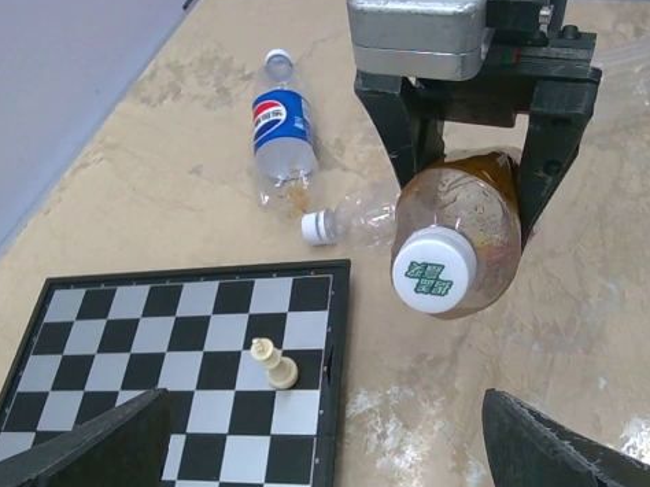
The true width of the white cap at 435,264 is 1.1 inches.
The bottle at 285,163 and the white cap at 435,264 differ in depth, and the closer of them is the white cap.
